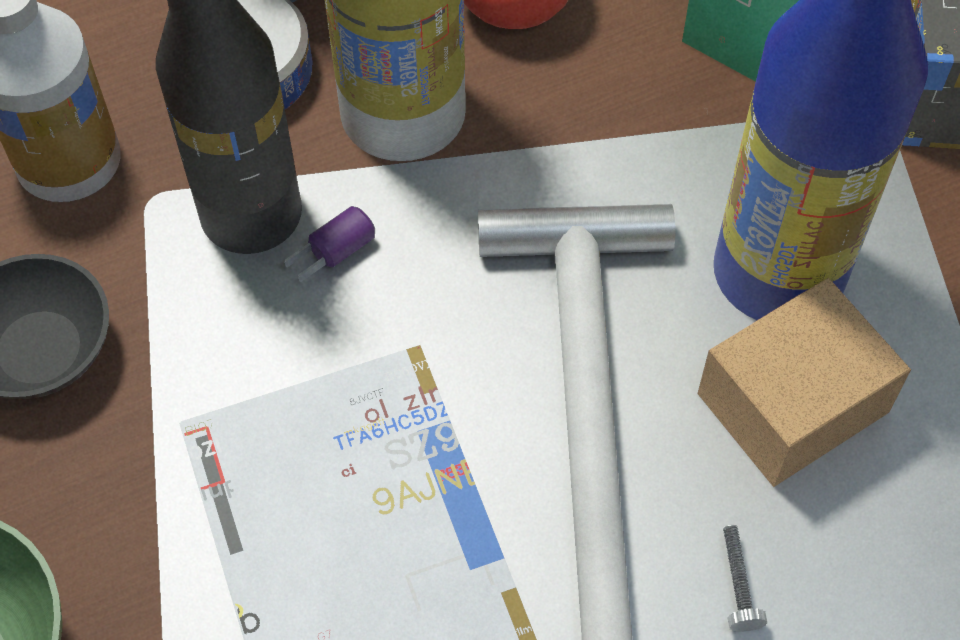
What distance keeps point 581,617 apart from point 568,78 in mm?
349

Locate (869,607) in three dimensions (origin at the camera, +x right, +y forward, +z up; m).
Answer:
(0.197, 0.786, -0.145)

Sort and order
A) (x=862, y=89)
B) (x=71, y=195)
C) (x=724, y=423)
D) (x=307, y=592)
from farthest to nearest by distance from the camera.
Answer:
1. (x=71, y=195)
2. (x=724, y=423)
3. (x=307, y=592)
4. (x=862, y=89)

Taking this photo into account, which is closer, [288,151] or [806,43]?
[806,43]

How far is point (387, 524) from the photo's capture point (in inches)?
31.38

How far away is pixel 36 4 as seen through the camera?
0.810 meters

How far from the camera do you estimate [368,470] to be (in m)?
0.812

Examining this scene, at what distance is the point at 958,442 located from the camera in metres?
0.832

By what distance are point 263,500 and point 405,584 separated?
8.7 cm

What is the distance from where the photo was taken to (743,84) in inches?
37.47

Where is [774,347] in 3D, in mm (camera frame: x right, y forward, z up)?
(152, 802, -14)

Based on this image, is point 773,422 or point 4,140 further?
point 4,140

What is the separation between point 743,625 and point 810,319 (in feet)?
0.532

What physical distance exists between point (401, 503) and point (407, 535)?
18mm

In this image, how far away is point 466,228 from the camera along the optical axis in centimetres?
90.0

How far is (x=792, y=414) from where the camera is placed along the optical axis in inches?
30.83

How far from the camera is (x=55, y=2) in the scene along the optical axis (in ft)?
3.234
